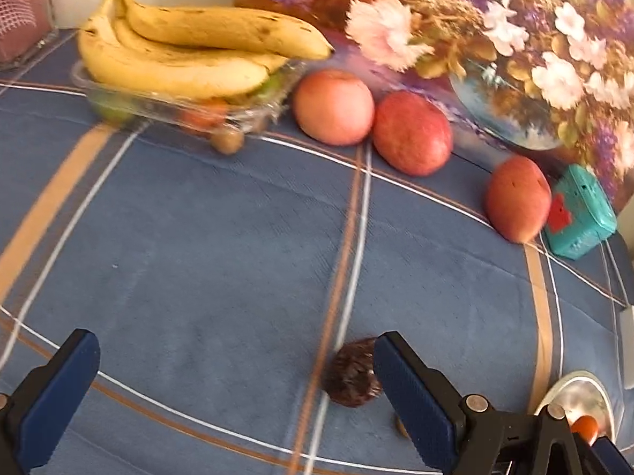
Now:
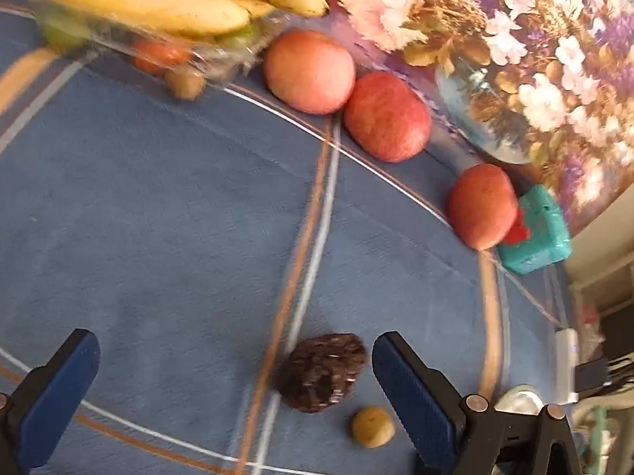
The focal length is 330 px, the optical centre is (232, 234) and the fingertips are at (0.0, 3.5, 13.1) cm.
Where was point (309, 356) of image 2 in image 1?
[348, 356]
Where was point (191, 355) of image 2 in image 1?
[249, 364]
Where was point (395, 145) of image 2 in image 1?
[421, 159]
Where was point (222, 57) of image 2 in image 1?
[249, 116]
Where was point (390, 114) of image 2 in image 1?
[409, 132]
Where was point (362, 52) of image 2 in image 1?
[378, 77]
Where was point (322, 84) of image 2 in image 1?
[343, 118]
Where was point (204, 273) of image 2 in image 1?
[257, 296]
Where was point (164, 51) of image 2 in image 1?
[201, 117]
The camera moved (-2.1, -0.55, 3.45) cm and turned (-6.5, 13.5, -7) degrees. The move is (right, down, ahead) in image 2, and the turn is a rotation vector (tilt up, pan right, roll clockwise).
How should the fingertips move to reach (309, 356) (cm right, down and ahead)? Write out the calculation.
In image 1: (348, 356)
Lens distortion: too large to triangulate
Estimated depth ≈ 14.3 cm
Right of the camera ≈ 3.6 cm
Down from the camera ≈ 5.7 cm
From the fingertips = (right, down, depth) − fingertips = (3.6, 5.7, 14.3) − (0.0, 3.5, 13.1) = (3.6, 2.2, 1.2) cm
Between the fingers? no
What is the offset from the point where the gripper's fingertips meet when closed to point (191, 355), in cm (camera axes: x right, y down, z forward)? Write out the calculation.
In image 1: (249, 364)
Lens distortion: small
With the camera's turn undone = (249, 364) rotated by (6.5, -13.5, 7) degrees = (158, 321)
Disparity in y = 321 − 355 = -34 px
Pixels from centre = 321 − 234 = 87 px
Depth = (focal length × move down − pixels from centre × move ahead) / disparity = (330 × (-0.55) − 87 × 3.45) / (-34) = (-181.5 − 300.15) / (-34) = -481.65 / (-34) = 14.2 cm
Right of the camera ≈ -1.9 cm
Down from the camera ≈ 5.5 cm
From the fingertips = (right, down, depth) − fingertips = (-1.9, 5.5, 14.2) − (0.0, 3.5, 13.1) = (-1.9, 2.0, 1.1) cm
Between the fingers? no
